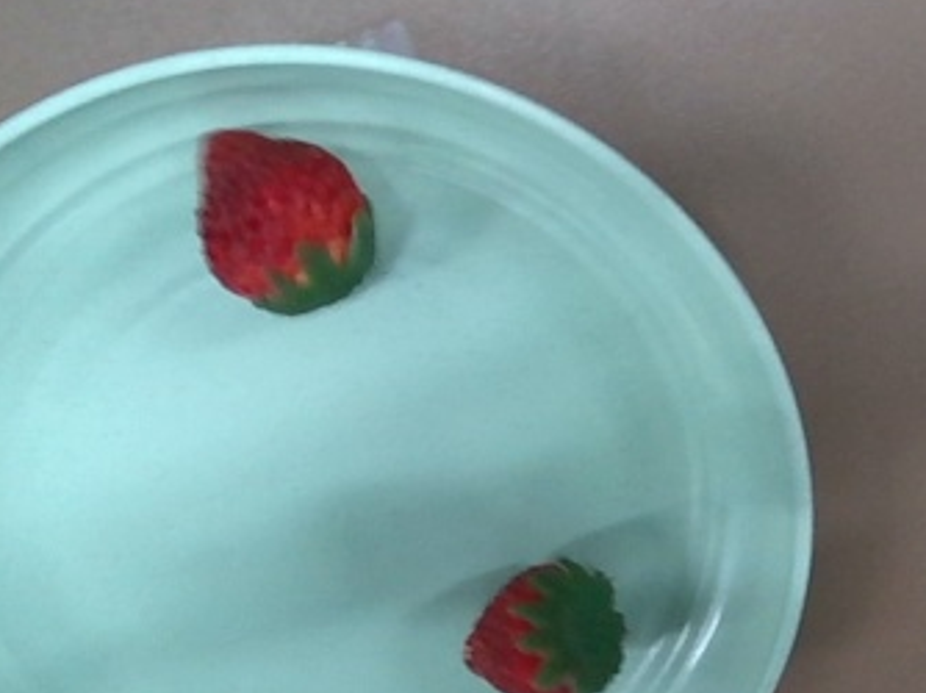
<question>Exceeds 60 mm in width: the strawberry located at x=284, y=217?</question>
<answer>no</answer>
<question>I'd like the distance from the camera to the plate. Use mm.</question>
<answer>228</answer>
